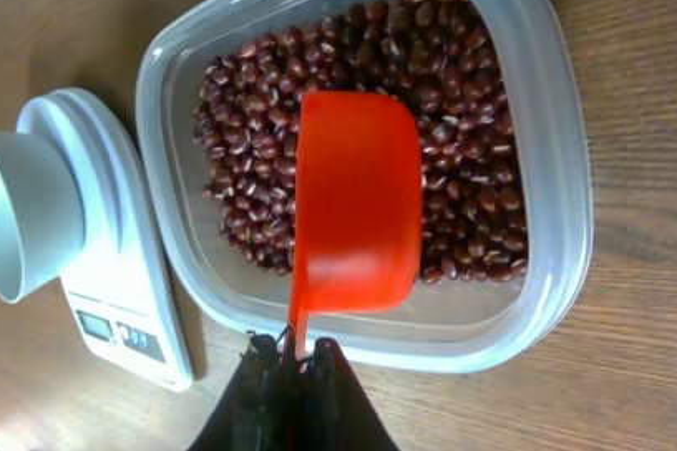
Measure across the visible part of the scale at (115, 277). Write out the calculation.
True size ≈ 22.0 cm
Edges: (63, 90), (146, 377)
Apparent size = √((146 − 63)² + (377 − 90)²) = 299 px
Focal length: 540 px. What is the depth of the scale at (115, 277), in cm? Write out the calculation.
Depth = focal length × true size ÷ apparent size = 540 × 22.0 ÷ 299 = 39.7 cm
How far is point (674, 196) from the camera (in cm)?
16.0
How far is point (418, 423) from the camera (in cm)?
24.9
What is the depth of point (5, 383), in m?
0.785
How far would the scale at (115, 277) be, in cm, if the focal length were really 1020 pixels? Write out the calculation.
Depth = focal length × true size ÷ apparent size = 1020 × 22.0 ÷ 299 = 75.1 cm
